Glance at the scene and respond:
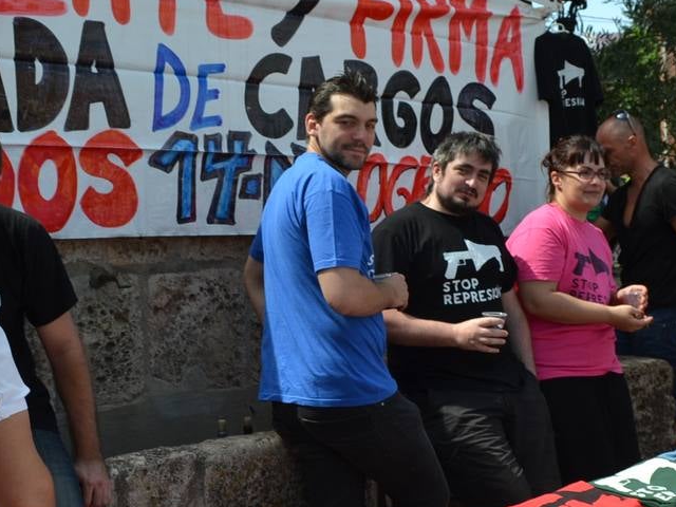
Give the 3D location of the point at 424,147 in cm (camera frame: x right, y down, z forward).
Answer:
(39, -48, 475)

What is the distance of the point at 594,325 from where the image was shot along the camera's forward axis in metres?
3.94

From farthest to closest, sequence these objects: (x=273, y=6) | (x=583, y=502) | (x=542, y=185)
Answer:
(x=542, y=185), (x=273, y=6), (x=583, y=502)

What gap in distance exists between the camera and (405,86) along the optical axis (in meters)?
4.66

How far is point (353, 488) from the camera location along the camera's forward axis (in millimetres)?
3258

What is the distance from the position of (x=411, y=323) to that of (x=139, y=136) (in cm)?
117

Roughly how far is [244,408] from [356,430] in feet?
4.01

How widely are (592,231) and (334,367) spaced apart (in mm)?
1531

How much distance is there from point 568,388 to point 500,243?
646mm

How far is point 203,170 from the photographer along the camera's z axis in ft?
12.8

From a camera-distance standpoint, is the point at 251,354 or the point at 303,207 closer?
the point at 303,207

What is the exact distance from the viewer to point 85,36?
3.58 metres

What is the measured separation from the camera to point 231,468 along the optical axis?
3.20 meters

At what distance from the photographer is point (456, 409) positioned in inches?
139

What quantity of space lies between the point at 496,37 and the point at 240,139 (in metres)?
1.72

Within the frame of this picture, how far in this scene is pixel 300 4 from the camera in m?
4.20

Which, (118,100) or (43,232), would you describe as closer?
(43,232)

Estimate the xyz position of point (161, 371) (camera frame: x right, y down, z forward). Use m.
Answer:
(-0.67, 0.45, 3.92)

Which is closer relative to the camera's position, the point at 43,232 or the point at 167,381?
the point at 43,232

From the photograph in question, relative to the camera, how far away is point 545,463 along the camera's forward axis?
3.66 meters

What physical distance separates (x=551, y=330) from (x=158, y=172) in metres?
1.59

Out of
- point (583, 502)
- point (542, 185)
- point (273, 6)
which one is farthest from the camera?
point (542, 185)

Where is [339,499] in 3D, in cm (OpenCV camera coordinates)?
(0, 77, 323)
